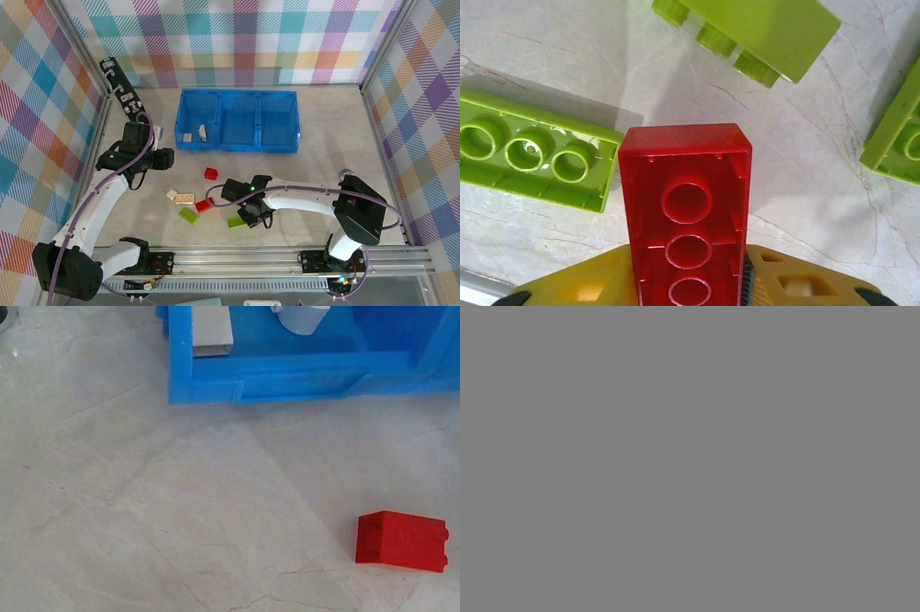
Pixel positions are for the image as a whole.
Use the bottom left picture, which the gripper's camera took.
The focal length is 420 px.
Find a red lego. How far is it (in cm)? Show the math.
Pixel: (401, 541)
Edge pixels: (399, 567), (405, 514)
Size in pixels = √((405 − 399)² + (567 − 514)²) = 53 px
Actual size ≈ 3.1 cm
Depth = focal length × actual size / size in pixels = 420 × 3.1 / 53 = 24.6 cm
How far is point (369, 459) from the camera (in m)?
0.284
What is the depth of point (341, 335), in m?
0.296
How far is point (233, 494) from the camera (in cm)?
27.5
